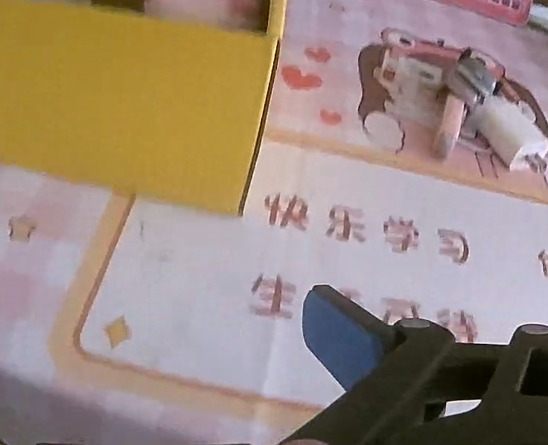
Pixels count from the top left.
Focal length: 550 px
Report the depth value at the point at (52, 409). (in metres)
It's about 0.23 meters away.
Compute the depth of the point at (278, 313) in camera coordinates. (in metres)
Maybe 0.29 meters.
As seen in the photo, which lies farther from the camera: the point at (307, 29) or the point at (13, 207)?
The point at (307, 29) is the farther one.
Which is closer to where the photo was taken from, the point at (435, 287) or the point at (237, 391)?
Closer: the point at (237, 391)
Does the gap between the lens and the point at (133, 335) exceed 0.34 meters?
No
